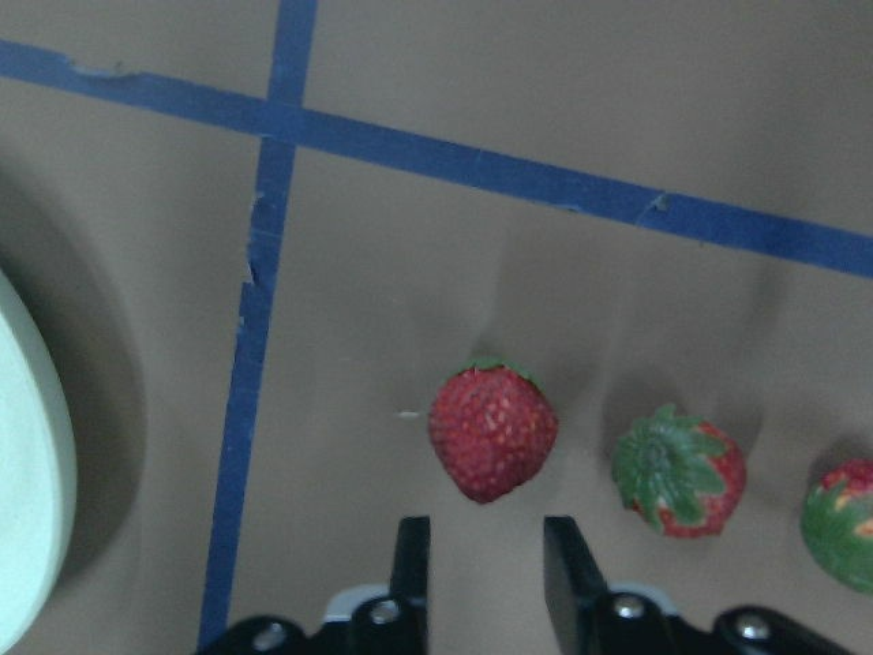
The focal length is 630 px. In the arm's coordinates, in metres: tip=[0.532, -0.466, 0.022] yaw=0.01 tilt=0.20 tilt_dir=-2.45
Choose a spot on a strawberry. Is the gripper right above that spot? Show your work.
Strawberry: at (493, 426)
Spot straight below the gripper: (495, 499)
Gap right in the image ≈ 0.001 m
Gap up in the image ≈ 0.033 m
Image right, in the arm's axes = (cos(yaw), sin(yaw)) = (cos(0.01), sin(0.01)) = (1.000, 0.010)
Image up, in the arm's axes = (-sin(yaw), cos(yaw)) = (-0.010, 1.000)
Move = gap right · image right + gap up · image up = 0.001 · (1.000, 0.010) + 0.033 · (-0.010, 1.000) = (0.001, 0.033) m
Goal = tip + move = (0.532, -0.466) + (0.001, 0.033) = (0.533, -0.433) m
Distance to move = √(0.001² + 0.033²) = 0.033 m
Lined up (within 0.02 m)? 0.033 ≥ 0.02, so no
